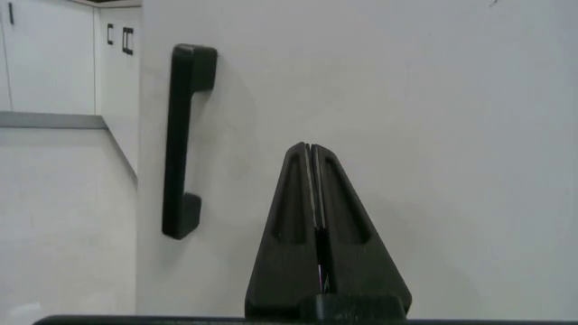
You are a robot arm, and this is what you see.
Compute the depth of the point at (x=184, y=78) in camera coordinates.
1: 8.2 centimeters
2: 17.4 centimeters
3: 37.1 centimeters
2
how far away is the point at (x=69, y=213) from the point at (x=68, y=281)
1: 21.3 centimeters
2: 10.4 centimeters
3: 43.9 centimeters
3
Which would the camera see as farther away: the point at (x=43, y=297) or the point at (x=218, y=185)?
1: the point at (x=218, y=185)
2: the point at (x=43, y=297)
2
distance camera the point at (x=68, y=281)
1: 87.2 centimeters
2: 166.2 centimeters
1
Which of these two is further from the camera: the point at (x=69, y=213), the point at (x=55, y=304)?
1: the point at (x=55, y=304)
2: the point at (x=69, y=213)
2
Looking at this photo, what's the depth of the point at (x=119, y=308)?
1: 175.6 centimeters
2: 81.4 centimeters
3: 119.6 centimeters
2
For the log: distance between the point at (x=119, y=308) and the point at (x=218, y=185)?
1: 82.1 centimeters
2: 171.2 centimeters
1
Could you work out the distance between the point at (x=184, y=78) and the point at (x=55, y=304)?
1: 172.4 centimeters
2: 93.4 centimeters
2
